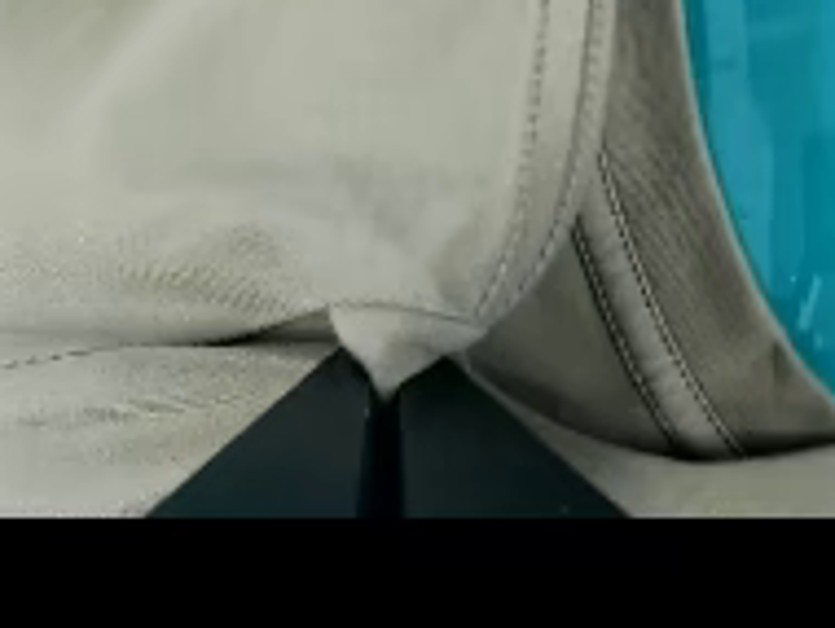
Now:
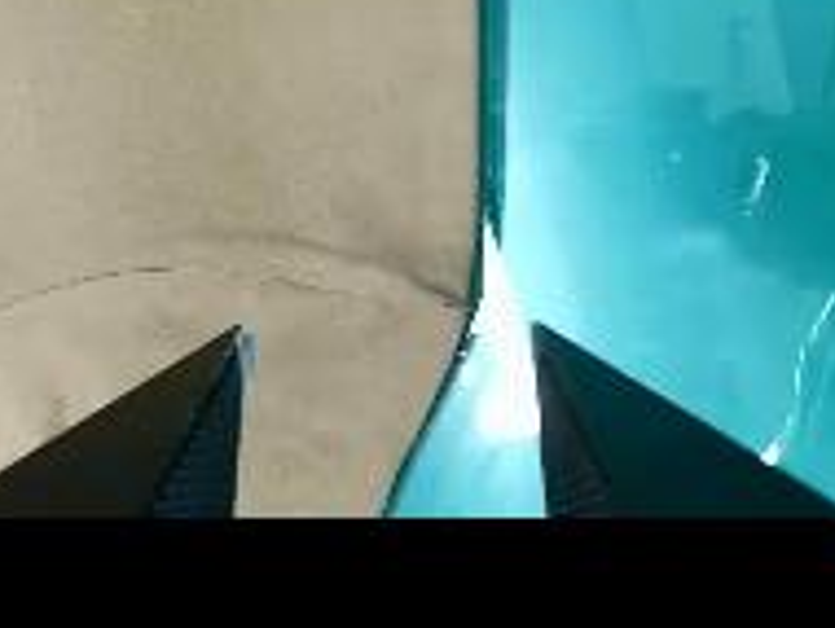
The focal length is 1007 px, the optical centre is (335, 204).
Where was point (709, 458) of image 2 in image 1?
on the gripper
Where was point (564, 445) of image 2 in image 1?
on the gripper
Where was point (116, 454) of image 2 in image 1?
on the gripper
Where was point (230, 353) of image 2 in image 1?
on the gripper
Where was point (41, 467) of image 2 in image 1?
on the gripper
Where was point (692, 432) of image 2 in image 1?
on the gripper
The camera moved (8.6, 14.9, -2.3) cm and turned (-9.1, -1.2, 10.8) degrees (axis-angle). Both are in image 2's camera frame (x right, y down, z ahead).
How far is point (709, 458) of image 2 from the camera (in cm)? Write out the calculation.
Same point in image 1: it moves with the camera, so can't triangulate
Estimated depth ≈ 11.9 cm
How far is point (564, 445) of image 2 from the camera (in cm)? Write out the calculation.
Same point in image 1: it moves with the camera, so can't triangulate
Estimated depth ≈ 15.2 cm
